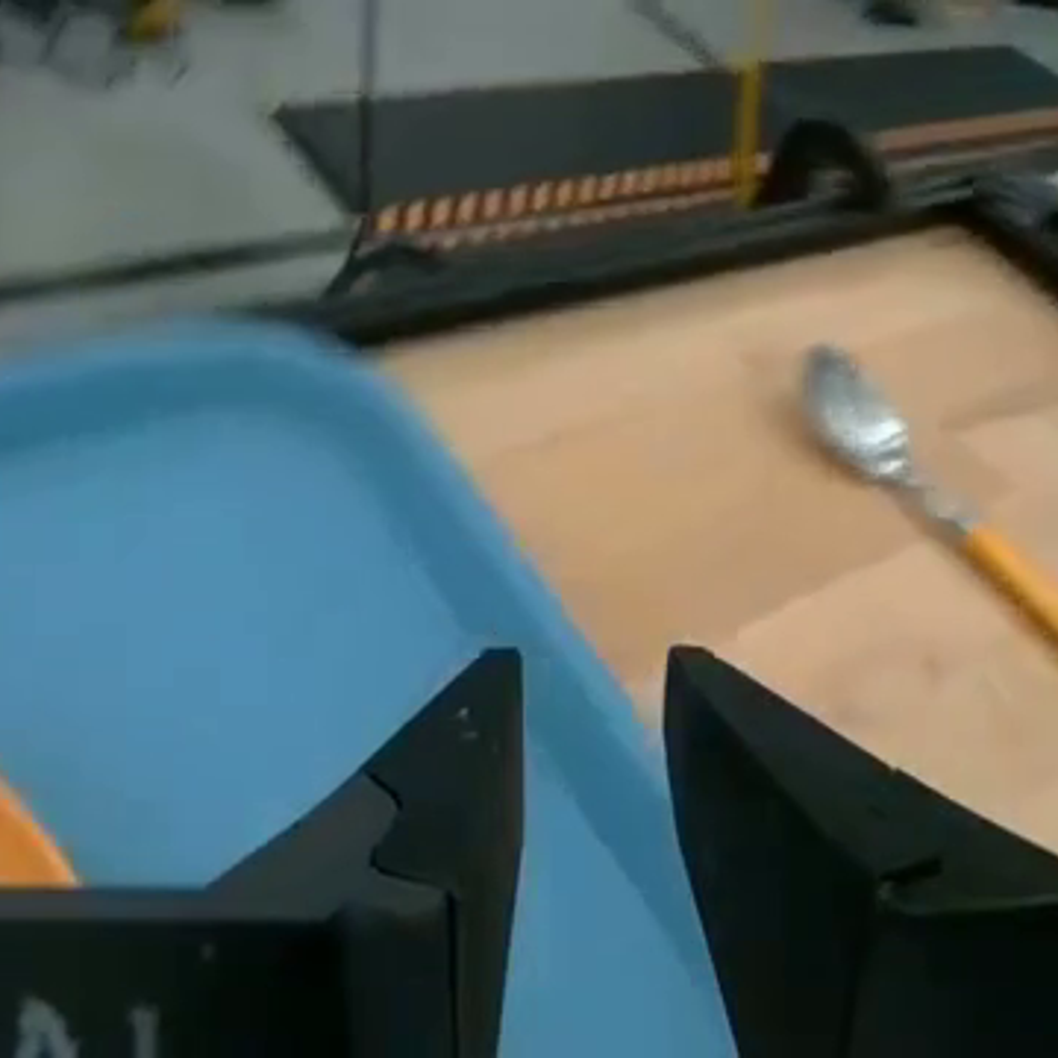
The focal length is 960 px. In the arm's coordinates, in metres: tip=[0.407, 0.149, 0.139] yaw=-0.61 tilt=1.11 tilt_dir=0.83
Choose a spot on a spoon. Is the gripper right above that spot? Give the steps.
Spoon: at (974, 545)
Where the gripper would land: (390, 1043)
Offset right in the image ≈ 0.206 m
Offset up in the image ≈ 0.184 m
Image right, in the arm's axes = (cos(yaw), sin(yaw)) = (cos(-0.61), sin(-0.61)) = (0.820, -0.573)
Image up, in the arm's axes = (-sin(yaw), cos(yaw)) = (0.573, 0.820)
Move = offset right × image right + offset up × image up = 0.206 × (0.820, -0.573) + 0.184 × (0.573, 0.820) = (0.274, 0.033) m
Target = tip + move = (0.407, 0.149) + (0.274, 0.033) = (0.681, 0.182) m
Length of the move = √(0.274² + 0.033²) = 0.276 m
Lined up (within 0.02 m)? 0.276 ≥ 0.02, so no
